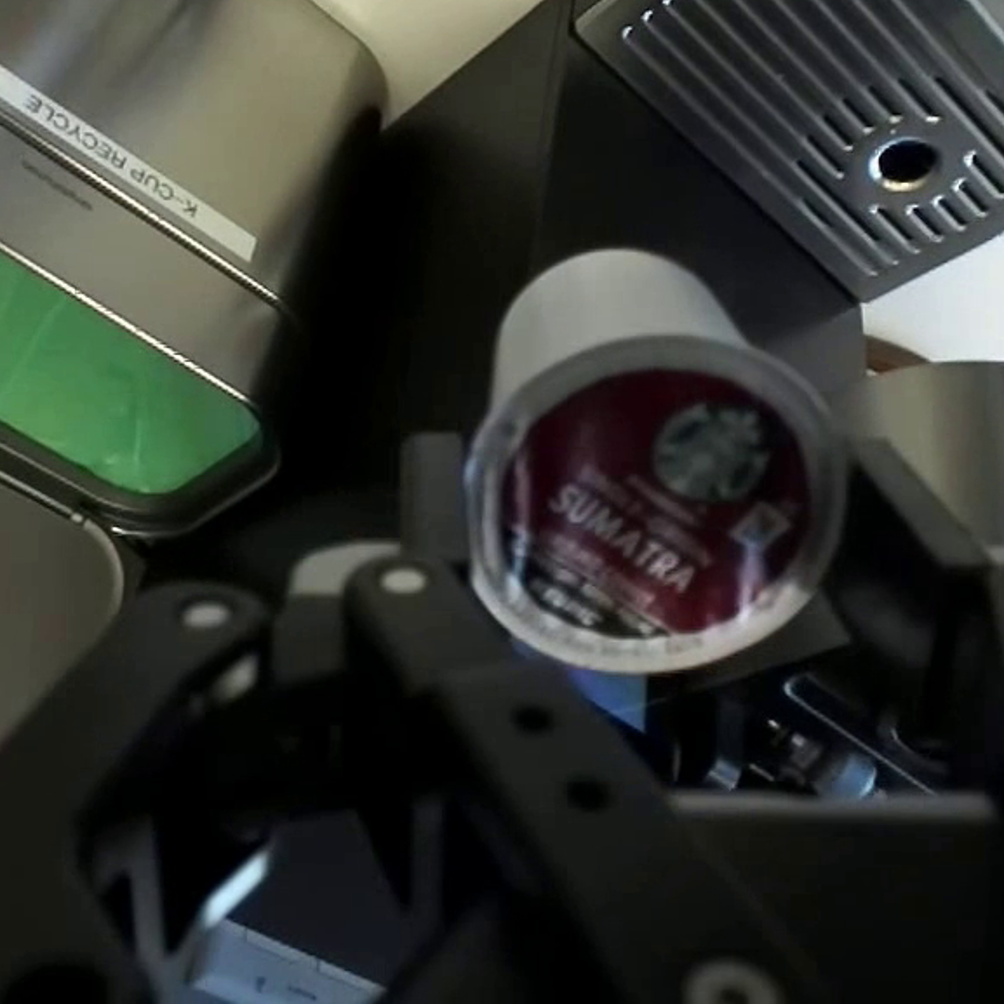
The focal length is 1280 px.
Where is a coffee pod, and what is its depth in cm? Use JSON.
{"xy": [658, 458], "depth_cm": 15.5}
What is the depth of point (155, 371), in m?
0.44
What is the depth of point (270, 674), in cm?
11.6
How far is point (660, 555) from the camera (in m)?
0.16
